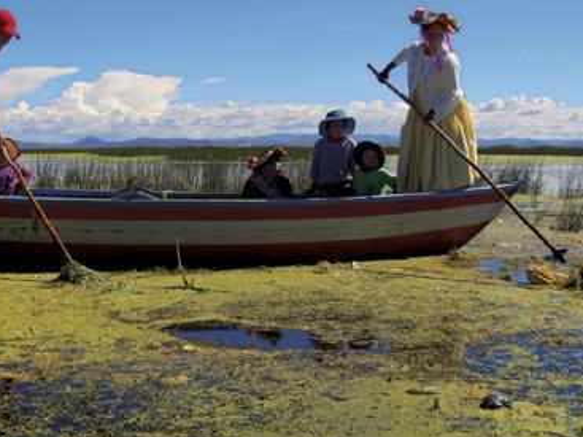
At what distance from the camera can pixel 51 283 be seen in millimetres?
5715

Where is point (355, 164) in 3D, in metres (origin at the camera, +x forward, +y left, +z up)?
(7.35, -0.64, 0.55)

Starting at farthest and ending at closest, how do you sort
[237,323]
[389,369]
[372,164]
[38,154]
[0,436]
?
[38,154] > [372,164] > [237,323] > [389,369] > [0,436]

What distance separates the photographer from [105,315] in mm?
4713

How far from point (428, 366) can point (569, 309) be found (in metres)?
1.81

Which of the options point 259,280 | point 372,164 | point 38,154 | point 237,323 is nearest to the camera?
point 237,323

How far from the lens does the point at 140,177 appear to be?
15.7 meters

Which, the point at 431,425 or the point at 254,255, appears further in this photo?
the point at 254,255

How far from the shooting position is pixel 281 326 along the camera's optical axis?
15.0 feet

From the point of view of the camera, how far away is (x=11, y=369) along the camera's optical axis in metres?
3.56

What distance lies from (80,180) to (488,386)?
1360 centimetres

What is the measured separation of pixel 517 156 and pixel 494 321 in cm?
3679

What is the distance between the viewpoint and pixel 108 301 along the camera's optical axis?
5.13 metres

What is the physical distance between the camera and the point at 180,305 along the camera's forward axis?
16.6 feet

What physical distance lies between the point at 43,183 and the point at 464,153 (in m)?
11.1

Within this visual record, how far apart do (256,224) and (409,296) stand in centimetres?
162

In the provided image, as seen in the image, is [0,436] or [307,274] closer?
[0,436]

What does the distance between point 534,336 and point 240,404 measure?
2116mm

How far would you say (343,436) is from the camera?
2.87 meters

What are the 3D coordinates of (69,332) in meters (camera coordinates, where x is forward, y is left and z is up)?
(4.26, 1.35, -0.70)

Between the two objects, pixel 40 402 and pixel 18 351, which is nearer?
pixel 40 402

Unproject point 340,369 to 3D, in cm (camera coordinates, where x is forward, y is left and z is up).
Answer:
(373, -25, -78)

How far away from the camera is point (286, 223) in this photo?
21.4 ft
